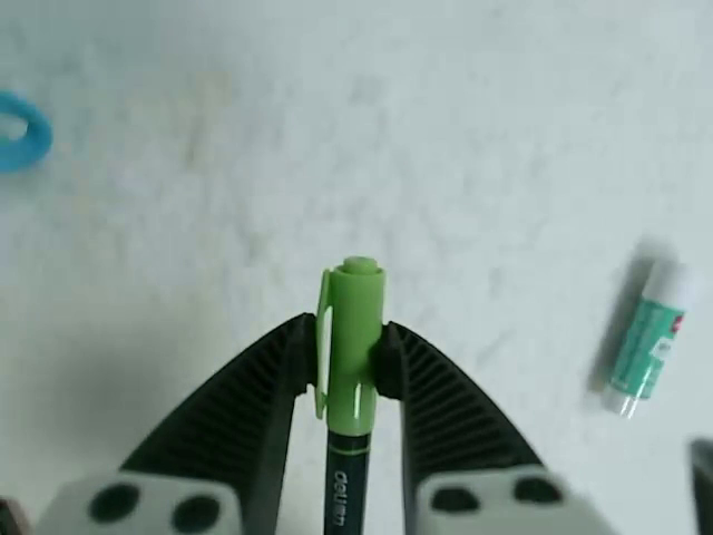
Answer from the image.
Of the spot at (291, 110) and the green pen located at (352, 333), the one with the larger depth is the spot at (291, 110).
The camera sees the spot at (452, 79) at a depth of 22.8 centimeters.
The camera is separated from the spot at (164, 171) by 23.6 centimeters.
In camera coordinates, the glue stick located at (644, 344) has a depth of 24.8 centimeters.
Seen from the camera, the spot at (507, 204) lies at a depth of 24.1 centimeters.
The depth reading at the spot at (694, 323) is 25.6 centimeters.
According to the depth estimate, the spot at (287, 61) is 22.6 centimeters from the camera.
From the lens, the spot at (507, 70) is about 22.8 centimeters away.
